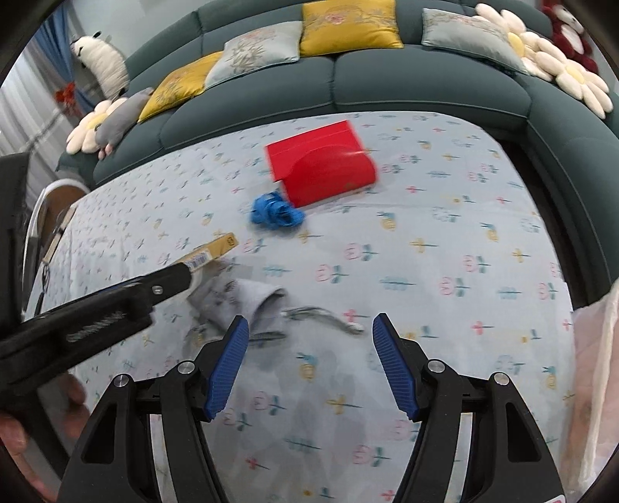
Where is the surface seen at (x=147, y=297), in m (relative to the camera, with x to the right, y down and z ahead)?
(-0.089, 0.020, 0.107)

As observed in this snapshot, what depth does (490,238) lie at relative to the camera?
0.536ft

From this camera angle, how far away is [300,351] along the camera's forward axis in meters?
0.160

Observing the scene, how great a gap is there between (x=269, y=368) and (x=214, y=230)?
0.508 feet

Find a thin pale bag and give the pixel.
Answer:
(595, 368)

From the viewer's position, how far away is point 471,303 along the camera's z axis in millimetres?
145

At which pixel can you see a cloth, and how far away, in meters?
[247,302], 0.163 meters

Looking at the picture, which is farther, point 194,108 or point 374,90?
point 194,108

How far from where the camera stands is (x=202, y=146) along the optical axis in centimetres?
36.3

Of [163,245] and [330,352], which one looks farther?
[163,245]

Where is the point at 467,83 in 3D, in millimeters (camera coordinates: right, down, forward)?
(474, -534, 456)

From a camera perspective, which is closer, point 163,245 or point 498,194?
point 498,194

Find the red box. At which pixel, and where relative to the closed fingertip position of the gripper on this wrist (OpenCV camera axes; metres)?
(329, 166), offset (0.015, -0.120, 0.074)

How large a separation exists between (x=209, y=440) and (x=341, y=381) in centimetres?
11.6

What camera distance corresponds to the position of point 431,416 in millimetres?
53

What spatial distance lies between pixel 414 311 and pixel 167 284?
0.164 meters

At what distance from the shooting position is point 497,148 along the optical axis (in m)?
0.215

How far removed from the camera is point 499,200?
0.178m

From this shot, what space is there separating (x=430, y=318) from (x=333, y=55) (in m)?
0.998

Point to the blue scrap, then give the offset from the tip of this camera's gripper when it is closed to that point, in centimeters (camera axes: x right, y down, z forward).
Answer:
(274, 211), offset (-3.3, -7.9, 7.7)

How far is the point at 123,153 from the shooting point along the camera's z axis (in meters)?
0.787
